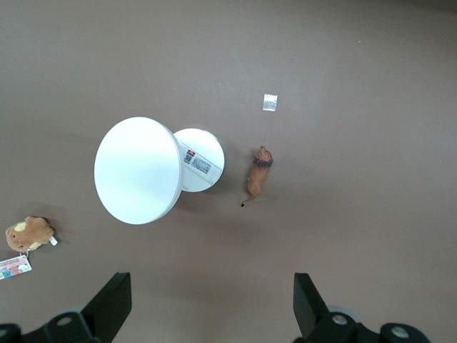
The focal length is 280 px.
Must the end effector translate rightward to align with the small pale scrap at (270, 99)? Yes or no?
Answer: Yes.
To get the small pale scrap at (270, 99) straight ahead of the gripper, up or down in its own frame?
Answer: up
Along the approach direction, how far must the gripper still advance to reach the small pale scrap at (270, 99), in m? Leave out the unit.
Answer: 0.371
